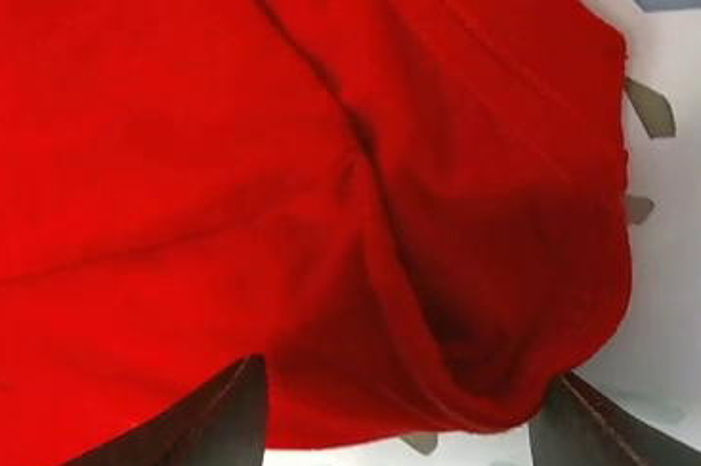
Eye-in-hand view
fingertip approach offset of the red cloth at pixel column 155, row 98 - 0.040 metres
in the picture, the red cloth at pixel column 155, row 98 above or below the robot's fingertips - above
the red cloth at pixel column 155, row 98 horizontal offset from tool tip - left: 0.047 metres
